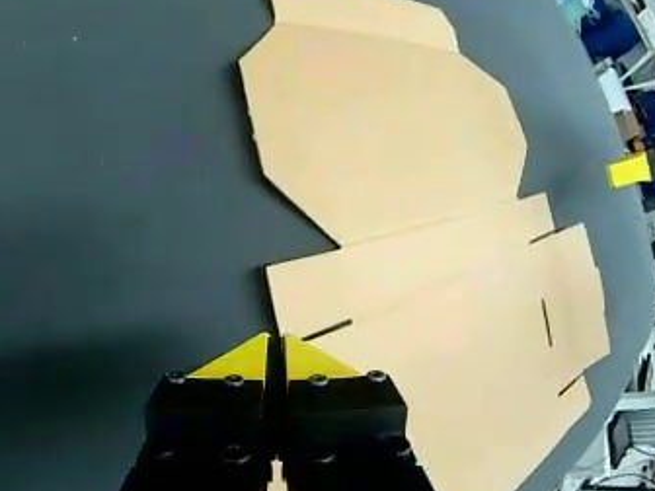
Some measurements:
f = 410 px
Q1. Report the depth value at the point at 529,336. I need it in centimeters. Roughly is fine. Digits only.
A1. 29

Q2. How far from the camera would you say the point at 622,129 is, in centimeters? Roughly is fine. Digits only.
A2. 315

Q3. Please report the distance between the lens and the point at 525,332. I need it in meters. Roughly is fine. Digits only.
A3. 0.28

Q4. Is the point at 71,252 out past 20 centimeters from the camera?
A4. No.

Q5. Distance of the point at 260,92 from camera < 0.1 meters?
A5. No.

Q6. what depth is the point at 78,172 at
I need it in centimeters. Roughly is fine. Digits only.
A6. 15

